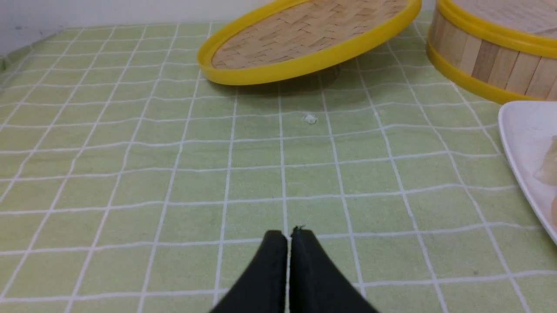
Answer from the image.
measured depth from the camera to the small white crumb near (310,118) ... 0.39 m
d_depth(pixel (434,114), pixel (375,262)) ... 0.12 m
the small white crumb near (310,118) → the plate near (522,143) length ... 0.19 m
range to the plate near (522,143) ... 0.34 m
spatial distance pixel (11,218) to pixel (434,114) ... 0.38 m
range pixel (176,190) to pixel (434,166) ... 0.22 m
